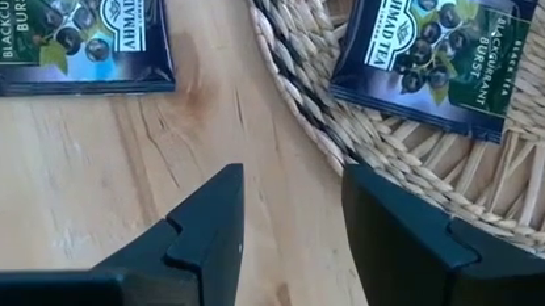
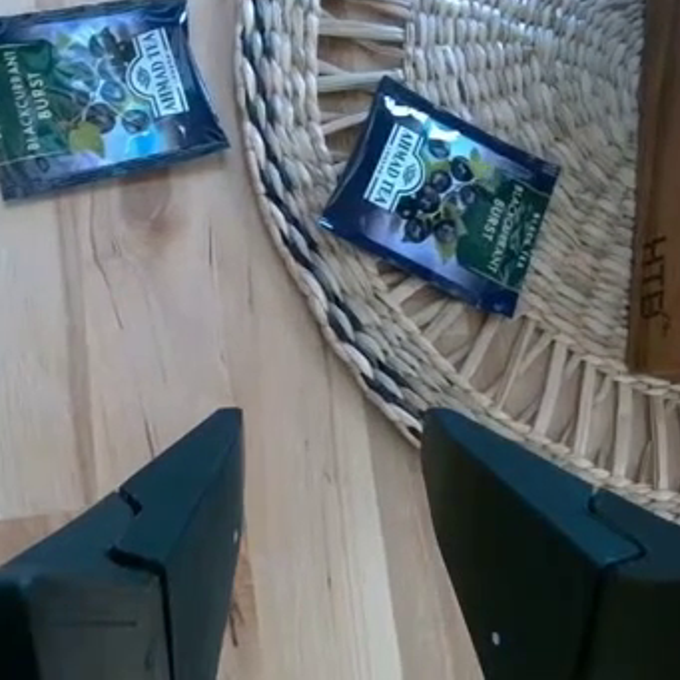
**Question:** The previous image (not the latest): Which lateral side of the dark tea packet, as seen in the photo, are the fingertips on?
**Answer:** left

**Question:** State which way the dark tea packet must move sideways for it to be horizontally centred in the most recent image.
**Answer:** right

